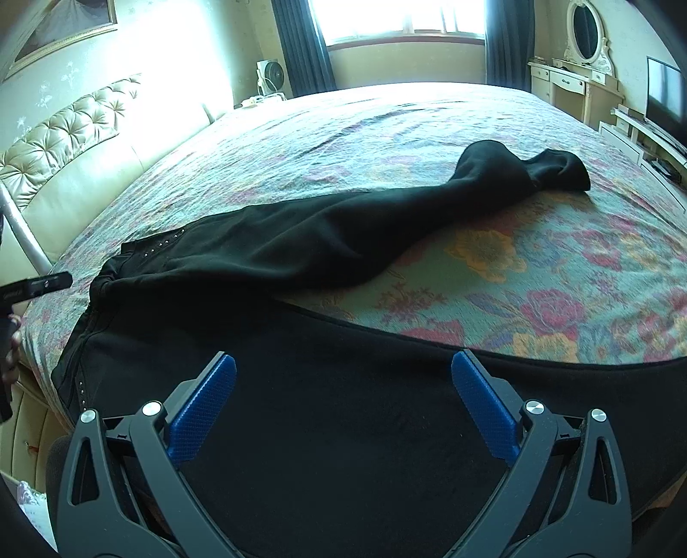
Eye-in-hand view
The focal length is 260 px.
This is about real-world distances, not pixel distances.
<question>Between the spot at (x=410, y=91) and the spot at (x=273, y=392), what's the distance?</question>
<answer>I get 124 cm.</answer>
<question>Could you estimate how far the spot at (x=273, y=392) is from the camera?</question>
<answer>18 cm.</answer>
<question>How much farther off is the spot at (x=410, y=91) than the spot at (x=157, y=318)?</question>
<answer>70 cm behind.</answer>
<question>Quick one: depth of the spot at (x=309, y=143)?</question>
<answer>56 cm, roughly.</answer>
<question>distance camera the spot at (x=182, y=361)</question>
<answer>21 cm.</answer>
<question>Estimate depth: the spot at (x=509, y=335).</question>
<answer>18 cm.</answer>
